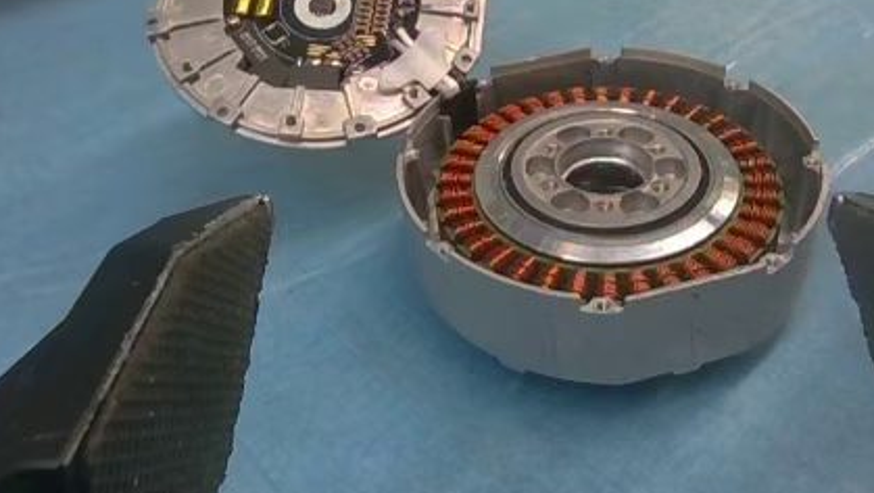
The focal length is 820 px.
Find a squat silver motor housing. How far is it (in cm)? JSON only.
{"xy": [672, 329], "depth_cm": 15.8}
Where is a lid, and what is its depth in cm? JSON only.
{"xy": [320, 9], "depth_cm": 22.4}
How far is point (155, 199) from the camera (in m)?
0.243
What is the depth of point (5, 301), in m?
0.211
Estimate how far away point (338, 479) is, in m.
0.160
